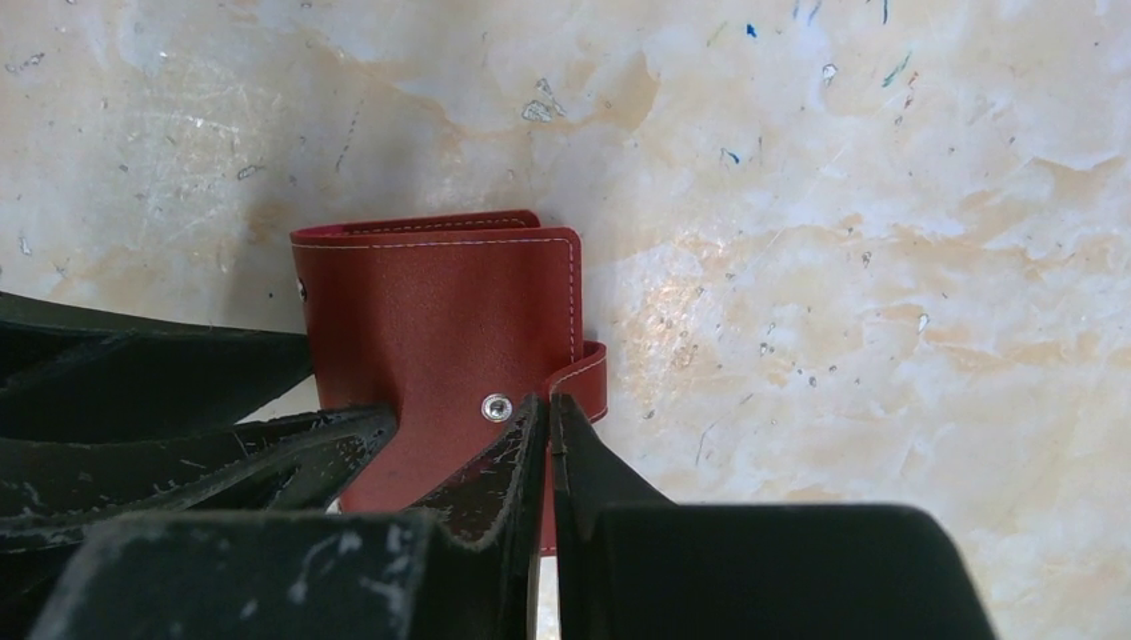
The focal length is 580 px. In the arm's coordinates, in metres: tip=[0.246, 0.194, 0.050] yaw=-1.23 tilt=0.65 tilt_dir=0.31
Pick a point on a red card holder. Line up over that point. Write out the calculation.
Red card holder: pixel (442, 296)
Going straight down, the gripper lands at: (550, 383)
Error right in the image ≈ -0.028 m
Error up in the image ≈ 0.026 m
Image right, in the arm's axes = (cos(yaw), sin(yaw)) = (cos(-1.23), sin(-1.23)) = (0.334, -0.942)
Image up, in the arm's axes = (-sin(yaw), cos(yaw)) = (0.942, 0.334)
Move = error right * image right + error up * image up = -0.028 * (0.334, -0.942) + 0.026 * (0.942, 0.334) = (0.015, 0.035) m
Goal = tip + move = (0.246, 0.194) + (0.015, 0.035) = (0.261, 0.229) m
Length of the move = sqrt(0.015^2 + 0.035^2) = 0.038 m
Lined up already (within 0.02 m)? 0.038 >= 0.02, so no
